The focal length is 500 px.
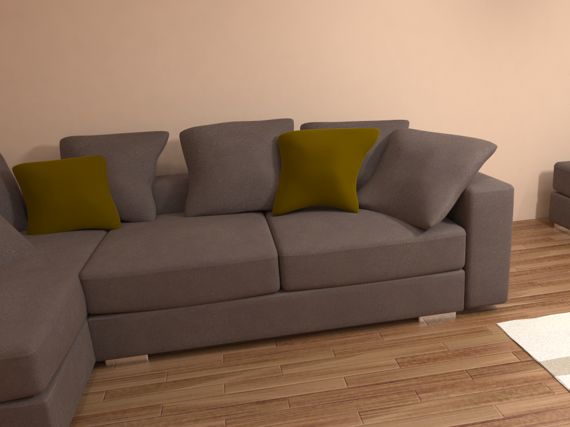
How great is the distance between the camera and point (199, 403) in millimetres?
2297

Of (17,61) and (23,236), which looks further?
(17,61)

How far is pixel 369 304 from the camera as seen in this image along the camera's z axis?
2716 mm

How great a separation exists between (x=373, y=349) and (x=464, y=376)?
47 centimetres

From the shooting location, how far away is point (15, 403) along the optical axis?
1911 millimetres

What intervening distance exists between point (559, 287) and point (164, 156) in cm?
285

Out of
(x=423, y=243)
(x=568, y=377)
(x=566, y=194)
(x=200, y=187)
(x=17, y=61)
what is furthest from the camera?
(x=566, y=194)

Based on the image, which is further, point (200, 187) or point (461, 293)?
point (200, 187)

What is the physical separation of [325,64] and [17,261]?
8.08ft

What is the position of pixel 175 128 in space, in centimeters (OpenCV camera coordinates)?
(-82, -63, 373)

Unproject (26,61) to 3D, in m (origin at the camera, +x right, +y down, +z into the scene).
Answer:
(-1.79, -1.06, 3.47)

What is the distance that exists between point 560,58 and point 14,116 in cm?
418

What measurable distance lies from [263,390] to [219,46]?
2.43 metres

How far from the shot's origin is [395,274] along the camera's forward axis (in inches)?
105

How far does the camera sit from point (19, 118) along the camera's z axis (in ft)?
11.7

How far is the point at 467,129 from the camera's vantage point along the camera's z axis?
4043mm

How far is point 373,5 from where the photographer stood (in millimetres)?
3675

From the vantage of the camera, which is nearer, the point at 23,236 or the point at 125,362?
the point at 125,362

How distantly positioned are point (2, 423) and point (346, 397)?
1.40 meters

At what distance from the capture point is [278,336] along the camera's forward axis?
280 centimetres

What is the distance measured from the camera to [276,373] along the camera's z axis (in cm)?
247

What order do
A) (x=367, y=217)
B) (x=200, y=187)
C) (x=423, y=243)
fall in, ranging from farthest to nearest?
(x=200, y=187)
(x=367, y=217)
(x=423, y=243)

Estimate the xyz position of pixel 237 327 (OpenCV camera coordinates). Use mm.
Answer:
(-252, 603, 2647)
